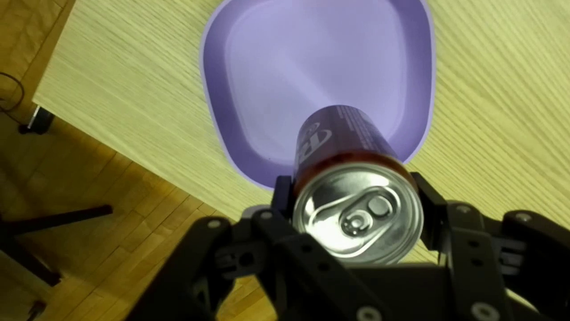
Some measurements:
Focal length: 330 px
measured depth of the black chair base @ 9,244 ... 117 cm
